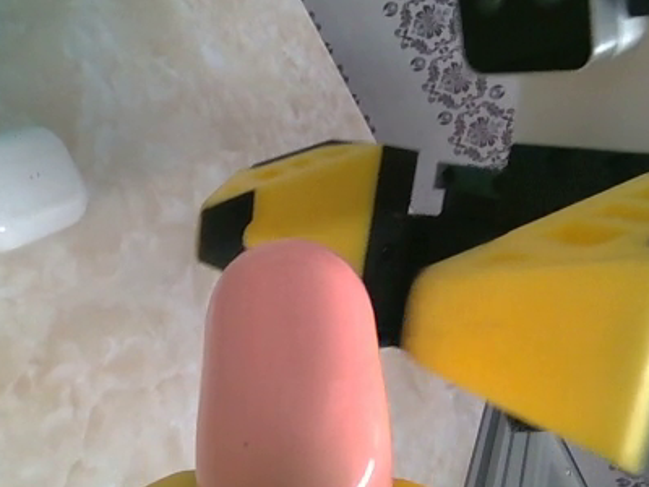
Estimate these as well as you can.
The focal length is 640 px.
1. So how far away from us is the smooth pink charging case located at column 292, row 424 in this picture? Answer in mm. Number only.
63
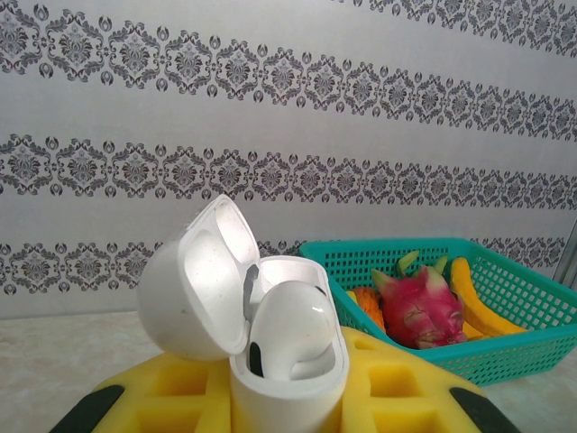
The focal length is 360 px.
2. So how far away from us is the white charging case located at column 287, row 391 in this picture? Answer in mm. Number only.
57
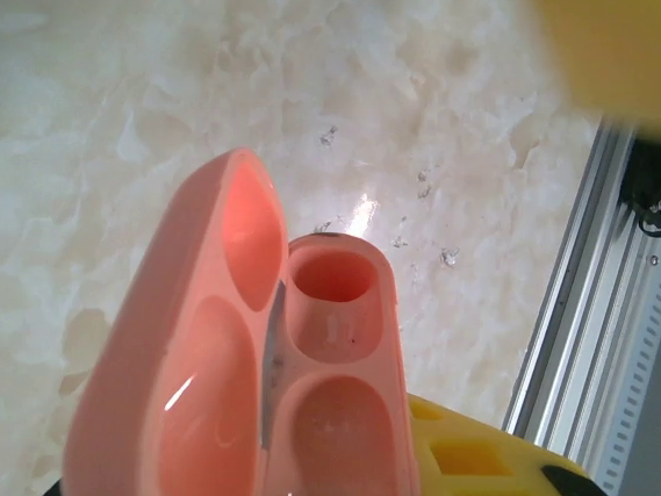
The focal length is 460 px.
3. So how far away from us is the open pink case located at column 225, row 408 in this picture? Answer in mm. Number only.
59
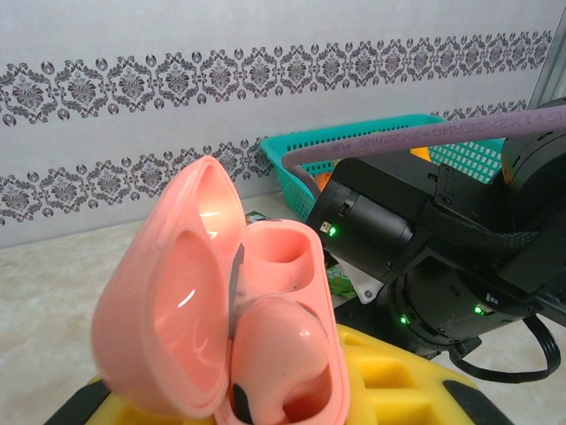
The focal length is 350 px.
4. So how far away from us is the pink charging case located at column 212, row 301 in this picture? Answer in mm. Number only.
64
